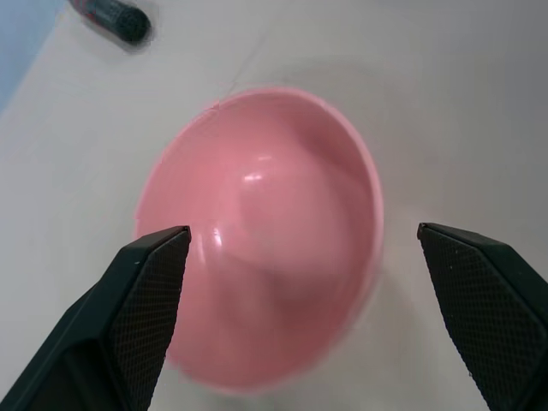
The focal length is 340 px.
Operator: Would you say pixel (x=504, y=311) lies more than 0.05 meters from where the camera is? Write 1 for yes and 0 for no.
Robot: 1
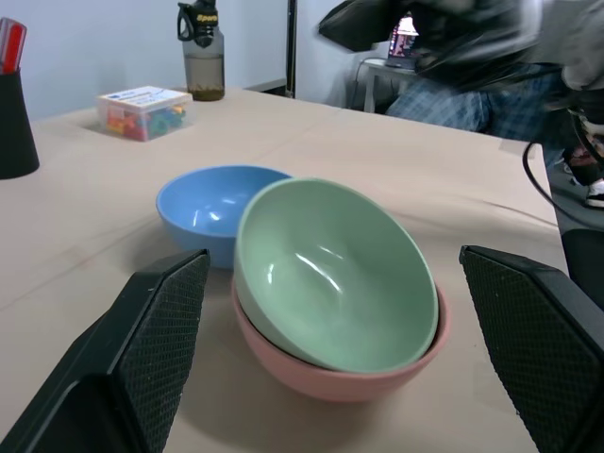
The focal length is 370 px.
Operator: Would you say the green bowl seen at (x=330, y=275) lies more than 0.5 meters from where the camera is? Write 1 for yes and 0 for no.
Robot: 0
